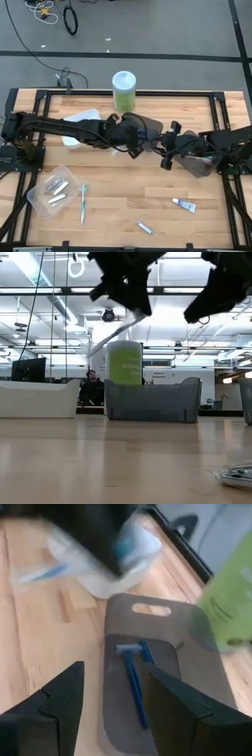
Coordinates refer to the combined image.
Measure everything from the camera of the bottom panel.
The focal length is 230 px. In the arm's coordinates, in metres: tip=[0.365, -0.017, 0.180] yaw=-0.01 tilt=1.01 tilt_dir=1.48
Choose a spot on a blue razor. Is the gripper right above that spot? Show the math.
Blue razor: pixel (134, 682)
Where the gripper would land: (83, 746)
Gap right in the image ≈ 0.067 m
Gap up in the image ≈ 0.082 m
Image right, in the arm's axes = (cos(yaw), sin(yaw)) = (cos(-0.01), sin(-0.01)) = (1.000, -0.010)
Image up, in the arm's axes = (-sin(yaw), cos(yaw)) = (0.010, 1.000)
Move = gap right · image right + gap up · image up = 0.067 · (1.000, -0.010) + 0.082 · (0.010, 1.000) = (0.068, 0.081) m
Target = tip + move = (0.365, -0.017) + (0.068, 0.081) = (0.433, 0.064) m
Length of the move = √(0.068² + 0.081²) = 0.106 m
Lined up (within 0.02 m)? 0.106 ≥ 0.02, so no
